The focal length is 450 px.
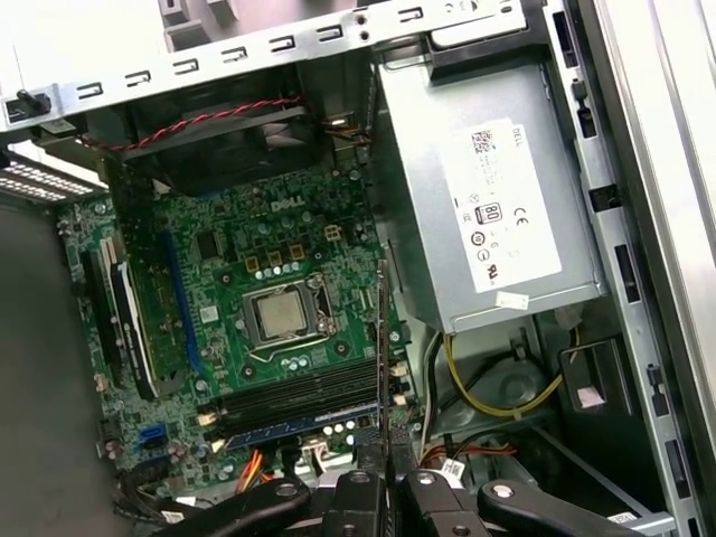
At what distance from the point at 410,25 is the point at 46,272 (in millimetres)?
306

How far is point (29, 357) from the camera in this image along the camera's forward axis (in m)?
0.292

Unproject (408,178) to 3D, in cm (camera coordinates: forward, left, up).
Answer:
(21.2, -2.5, 4.5)

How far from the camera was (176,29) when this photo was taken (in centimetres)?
32.2

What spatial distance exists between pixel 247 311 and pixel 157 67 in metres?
0.193

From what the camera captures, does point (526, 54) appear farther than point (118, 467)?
No

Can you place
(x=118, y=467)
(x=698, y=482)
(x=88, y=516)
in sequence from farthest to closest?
1. (x=118, y=467)
2. (x=88, y=516)
3. (x=698, y=482)

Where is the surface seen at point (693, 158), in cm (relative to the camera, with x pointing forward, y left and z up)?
(19.5, -15.0, 5.1)

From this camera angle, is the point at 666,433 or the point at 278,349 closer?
the point at 666,433

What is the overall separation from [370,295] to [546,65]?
19.9 centimetres

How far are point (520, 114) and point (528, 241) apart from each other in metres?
0.061

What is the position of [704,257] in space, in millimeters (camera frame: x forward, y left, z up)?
(193, -154, 7)

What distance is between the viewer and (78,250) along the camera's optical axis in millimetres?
349

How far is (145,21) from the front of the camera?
1.179 feet

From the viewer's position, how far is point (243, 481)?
281mm

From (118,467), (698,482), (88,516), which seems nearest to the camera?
(698,482)

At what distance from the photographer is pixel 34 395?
28.7cm

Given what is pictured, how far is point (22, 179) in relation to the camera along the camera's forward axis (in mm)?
285

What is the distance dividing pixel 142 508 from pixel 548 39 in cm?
35.0

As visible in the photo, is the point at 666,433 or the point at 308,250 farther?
the point at 308,250

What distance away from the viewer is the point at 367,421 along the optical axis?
0.340m

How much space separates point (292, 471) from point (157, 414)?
0.117 metres

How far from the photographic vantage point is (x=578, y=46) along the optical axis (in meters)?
0.204
